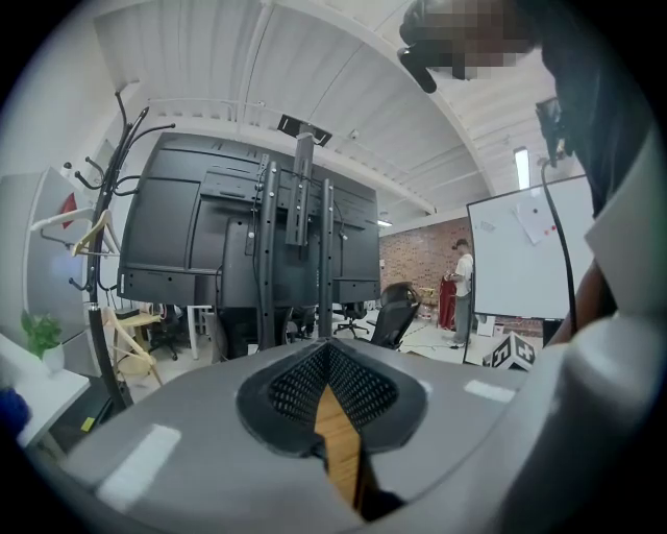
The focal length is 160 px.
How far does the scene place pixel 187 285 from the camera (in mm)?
385

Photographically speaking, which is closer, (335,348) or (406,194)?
(335,348)

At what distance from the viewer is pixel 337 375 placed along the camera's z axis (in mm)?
96

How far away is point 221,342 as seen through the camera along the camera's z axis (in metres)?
0.831

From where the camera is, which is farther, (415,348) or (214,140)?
(415,348)

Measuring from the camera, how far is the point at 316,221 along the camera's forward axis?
0.591 meters

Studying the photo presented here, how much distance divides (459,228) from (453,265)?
0.917 metres

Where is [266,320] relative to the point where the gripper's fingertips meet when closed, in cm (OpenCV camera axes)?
(-19.3, 10.4, 30.4)

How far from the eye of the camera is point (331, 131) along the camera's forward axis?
67.04 inches

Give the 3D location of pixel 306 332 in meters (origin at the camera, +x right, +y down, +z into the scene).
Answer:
(-0.443, 1.213, 2.701)

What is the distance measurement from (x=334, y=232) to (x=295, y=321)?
76.95 inches

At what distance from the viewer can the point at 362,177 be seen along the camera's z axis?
2.492 m

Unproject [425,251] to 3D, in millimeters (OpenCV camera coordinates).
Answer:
(2544, -367, 3853)

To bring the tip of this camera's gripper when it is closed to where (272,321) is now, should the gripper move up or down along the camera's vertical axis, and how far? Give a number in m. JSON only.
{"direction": "down", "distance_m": 0.111}

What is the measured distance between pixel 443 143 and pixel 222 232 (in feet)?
9.014

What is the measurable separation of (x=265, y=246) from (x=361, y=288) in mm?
496

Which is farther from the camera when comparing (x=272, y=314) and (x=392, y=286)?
(x=392, y=286)

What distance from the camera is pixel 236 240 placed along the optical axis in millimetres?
470

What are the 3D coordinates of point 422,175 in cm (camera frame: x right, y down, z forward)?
(170.3, -167.8, 245.6)

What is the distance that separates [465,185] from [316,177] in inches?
137.31

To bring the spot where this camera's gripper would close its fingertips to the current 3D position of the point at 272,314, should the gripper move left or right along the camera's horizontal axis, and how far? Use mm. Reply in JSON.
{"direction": "left", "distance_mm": 179}

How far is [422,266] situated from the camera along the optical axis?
391.7 centimetres

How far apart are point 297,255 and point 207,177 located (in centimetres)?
40.9

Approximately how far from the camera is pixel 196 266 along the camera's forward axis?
0.421m

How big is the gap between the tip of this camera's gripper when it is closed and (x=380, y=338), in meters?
0.958

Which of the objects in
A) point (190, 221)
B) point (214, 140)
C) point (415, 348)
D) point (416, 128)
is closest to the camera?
point (190, 221)

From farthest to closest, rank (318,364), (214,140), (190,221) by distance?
(214,140) > (190,221) > (318,364)
